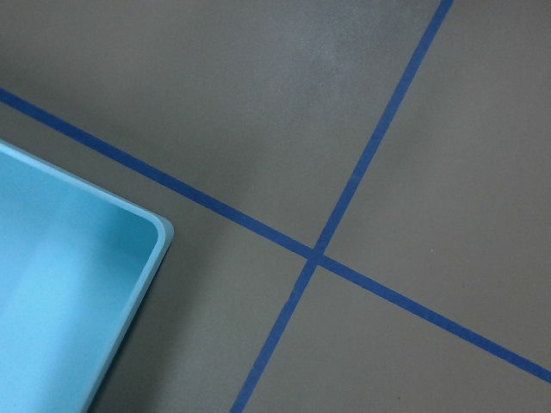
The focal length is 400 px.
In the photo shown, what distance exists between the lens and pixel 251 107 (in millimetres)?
346

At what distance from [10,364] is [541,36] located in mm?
550

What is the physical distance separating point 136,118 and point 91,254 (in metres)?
0.120

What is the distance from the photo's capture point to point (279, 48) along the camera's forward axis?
348 mm

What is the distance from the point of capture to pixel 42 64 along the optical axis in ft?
1.088

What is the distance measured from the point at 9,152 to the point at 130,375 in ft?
0.673

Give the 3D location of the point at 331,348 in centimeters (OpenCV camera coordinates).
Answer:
(4.9, 12.6, 35.0)

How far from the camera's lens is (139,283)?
23.8cm

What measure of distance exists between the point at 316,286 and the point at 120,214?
7.03 inches

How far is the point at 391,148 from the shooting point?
356mm

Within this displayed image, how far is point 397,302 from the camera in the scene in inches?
14.00

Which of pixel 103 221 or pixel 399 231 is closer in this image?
pixel 103 221

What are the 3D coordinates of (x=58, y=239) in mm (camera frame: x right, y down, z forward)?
(-180, 29, 329)

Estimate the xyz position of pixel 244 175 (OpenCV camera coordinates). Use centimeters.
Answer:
(-2.7, -2.5, 34.5)

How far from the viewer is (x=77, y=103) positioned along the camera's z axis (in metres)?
0.334

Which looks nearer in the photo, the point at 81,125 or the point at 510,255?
the point at 81,125

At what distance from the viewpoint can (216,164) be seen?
34.3 centimetres

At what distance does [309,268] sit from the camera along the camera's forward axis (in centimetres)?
34.9

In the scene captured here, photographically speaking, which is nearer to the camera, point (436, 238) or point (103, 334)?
point (103, 334)

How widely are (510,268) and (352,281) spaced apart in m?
0.148

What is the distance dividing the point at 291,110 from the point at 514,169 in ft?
0.697
